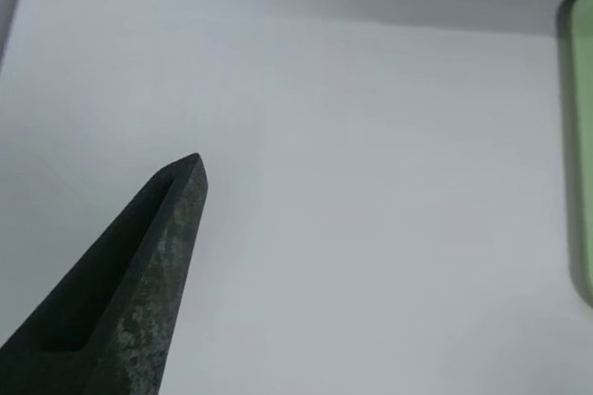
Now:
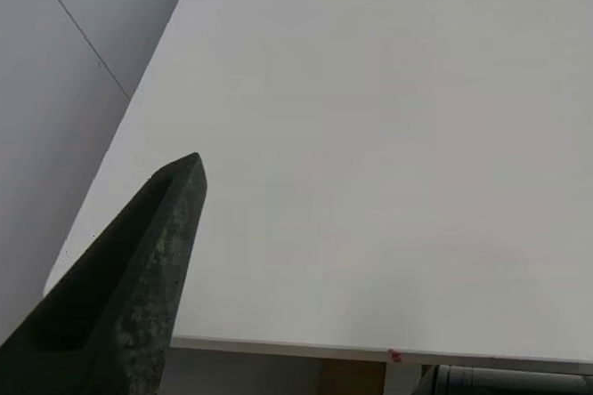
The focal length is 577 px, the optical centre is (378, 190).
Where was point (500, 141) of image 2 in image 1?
[320, 361]
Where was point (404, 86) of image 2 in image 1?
[233, 284]
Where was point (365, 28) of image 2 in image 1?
hidden
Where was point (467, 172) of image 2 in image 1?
out of view
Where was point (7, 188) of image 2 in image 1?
out of view
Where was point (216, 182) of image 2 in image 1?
out of view
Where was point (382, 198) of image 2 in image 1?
out of view
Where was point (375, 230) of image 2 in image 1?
out of view
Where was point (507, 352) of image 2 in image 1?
out of view
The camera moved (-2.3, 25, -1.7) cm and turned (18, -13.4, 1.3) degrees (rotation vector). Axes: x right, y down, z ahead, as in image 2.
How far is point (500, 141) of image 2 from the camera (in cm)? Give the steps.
Same point in image 1: (320, 361)
Lens distortion: small
With the camera's turn undone = (320, 361) rotated by (-18, 13.4, -1.3) degrees = (465, 589)
Parallax in y = 589 - 141 = 448 px
Pixels from centre = 589 - 190 = 399 px
Depth = (focal length × move down - pixels from centre × move ahead) / parallax = (577 × 25 - 399 × (-1.7)) / 448 = (14425 - (-678.3)) / 448 = 15103.3 / 448 = 33.7 cm
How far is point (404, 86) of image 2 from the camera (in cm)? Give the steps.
Same point in image 1: (233, 284)
Lens distortion: small
With the camera's turn undone = (233, 284) rotated by (-18, 13.4, -1.3) degrees = (369, 483)
Parallax in y = 483 - 86 = 397 px
Pixels from centre = 483 - 190 = 293 px
Depth = (focal length × move down - pixels from centre × move ahead) / parallax = (577 × 25 - 293 × (-1.7)) / 397 = (14425 - (-498.1)) / 397 = 14923.1 / 397 = 37.6 cm
